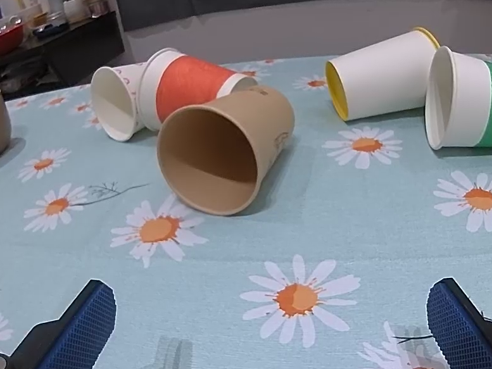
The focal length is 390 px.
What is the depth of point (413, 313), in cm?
15.7
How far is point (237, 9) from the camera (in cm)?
96.4
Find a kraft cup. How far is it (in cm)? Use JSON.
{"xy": [220, 149], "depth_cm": 27.0}
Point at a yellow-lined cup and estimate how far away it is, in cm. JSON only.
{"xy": [385, 77], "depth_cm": 29.2}
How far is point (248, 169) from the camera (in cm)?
27.1
